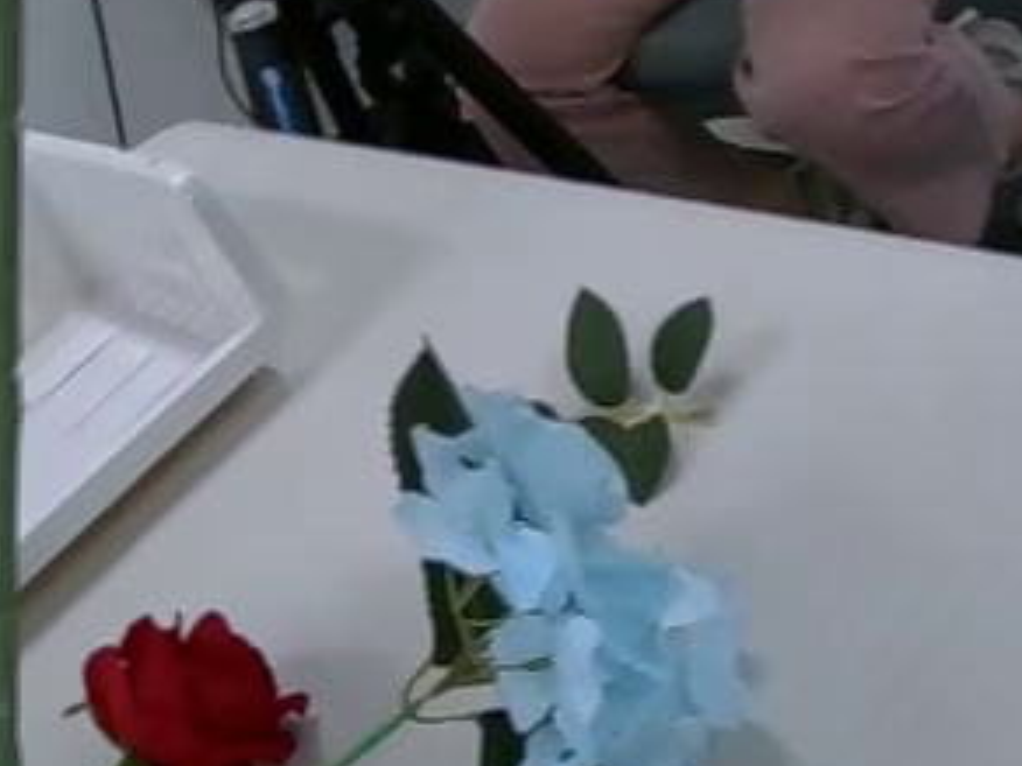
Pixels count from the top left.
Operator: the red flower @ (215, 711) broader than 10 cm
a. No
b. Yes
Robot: a
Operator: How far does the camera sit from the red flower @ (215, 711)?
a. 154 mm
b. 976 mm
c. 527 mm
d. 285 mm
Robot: c
